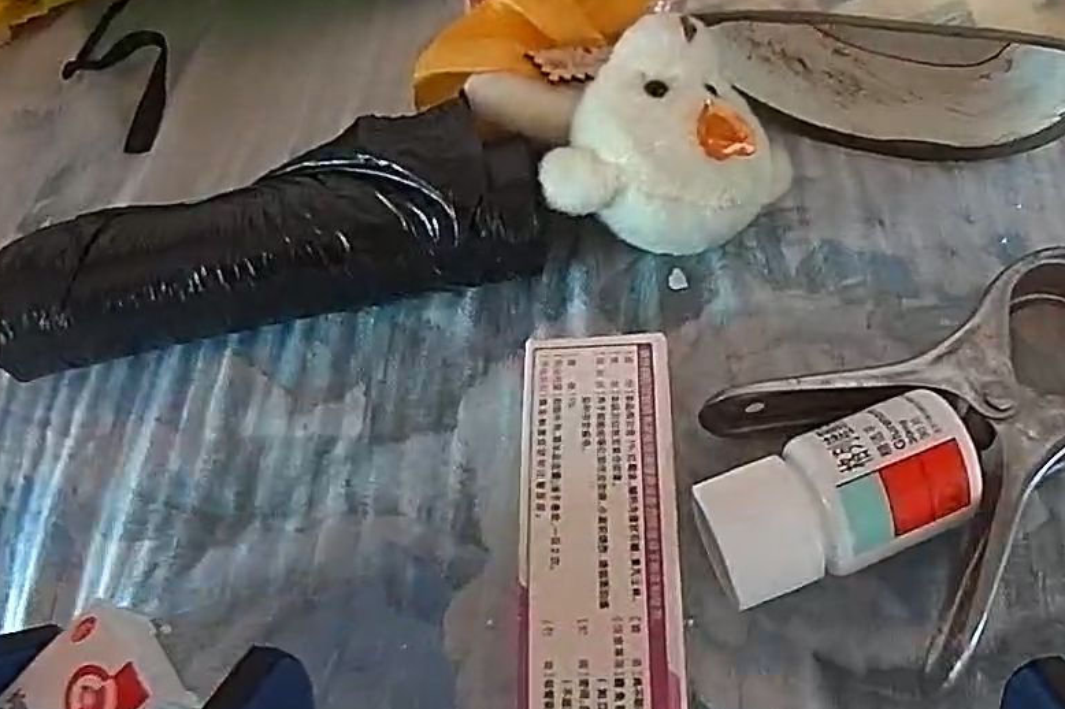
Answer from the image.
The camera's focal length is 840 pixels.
Edge to edge, how wide is the duck plush at (x=667, y=156)? Measure in inches. Return JSON.
=> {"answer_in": 1.9}
